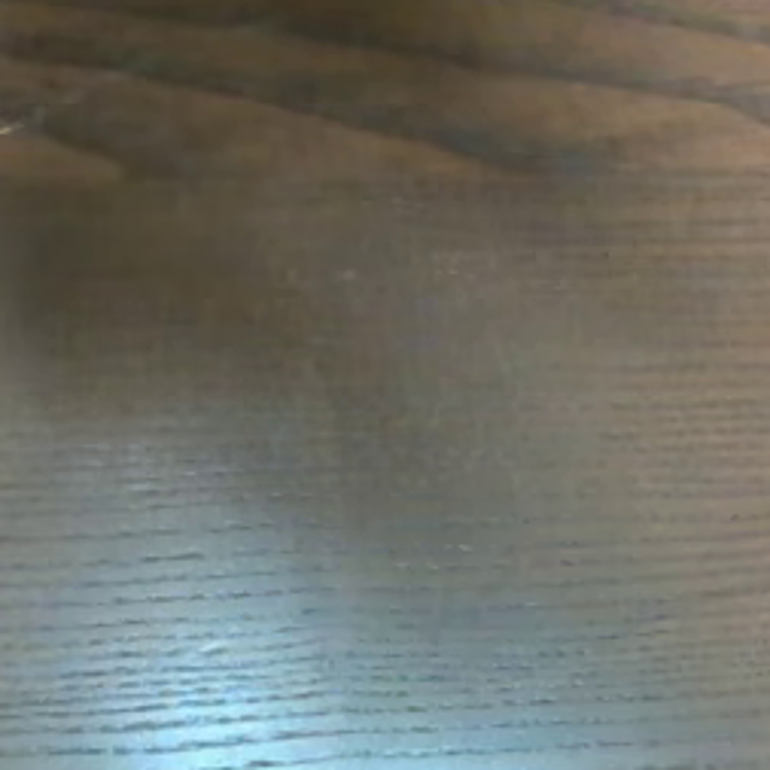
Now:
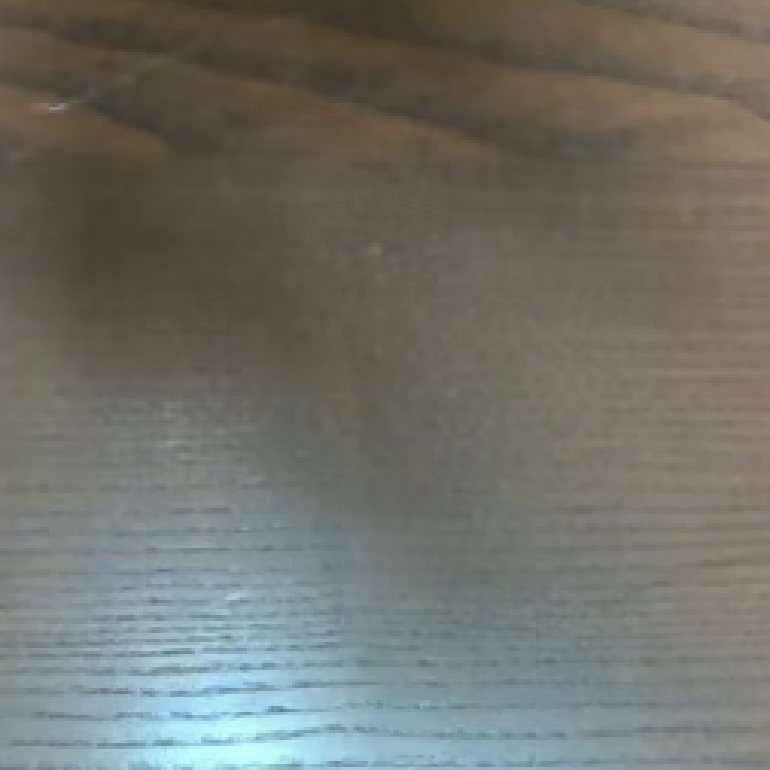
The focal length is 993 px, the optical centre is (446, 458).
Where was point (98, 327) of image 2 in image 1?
[54, 366]
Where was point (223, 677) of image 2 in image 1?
[201, 731]
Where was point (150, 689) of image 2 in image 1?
[123, 747]
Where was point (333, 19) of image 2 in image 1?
[297, 28]
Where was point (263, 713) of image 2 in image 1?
[243, 768]
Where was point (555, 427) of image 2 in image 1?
[545, 456]
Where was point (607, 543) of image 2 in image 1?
[603, 576]
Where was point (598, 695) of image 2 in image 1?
[597, 735]
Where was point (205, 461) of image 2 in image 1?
[174, 505]
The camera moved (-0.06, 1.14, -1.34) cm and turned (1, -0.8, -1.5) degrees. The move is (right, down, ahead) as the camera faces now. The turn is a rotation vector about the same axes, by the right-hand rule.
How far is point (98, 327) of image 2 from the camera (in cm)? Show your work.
In image 1: (54, 366)
Lens distortion: small
Without the rotation = (54, 366) rotated by (-1, 0.8, 1.5) degrees = (73, 374)
Parallax in y = 374 − 327 = 47 px
Pixels from centre = 374 − 458 = -84 px
Depth = (focal length × move down − pixels from centre × move ahead) / parallax = (993 × 1.14 − (-84) × (-1.34)) / 47 = (1132.02 − 112.56) / 47 = 1019.46 / 47 = 21.7 cm
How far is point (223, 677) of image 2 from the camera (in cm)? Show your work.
In image 1: (201, 731)
Lens distortion: small
Without the rotation = (201, 731) rotated by (-1, 0.8, 1.5) degrees = (207, 742)
Parallax in y = 742 − 677 = 65 px
Pixels from centre = 742 − 458 = 284 px
Depth = (focal length × move down − pixels from centre × move ahead) / parallax = (993 × 1.14 − 284 × (-1.34)) / 65 = (1132.02 − (-380.56)) / 65 = 1512.58 / 65 = 23.3 cm
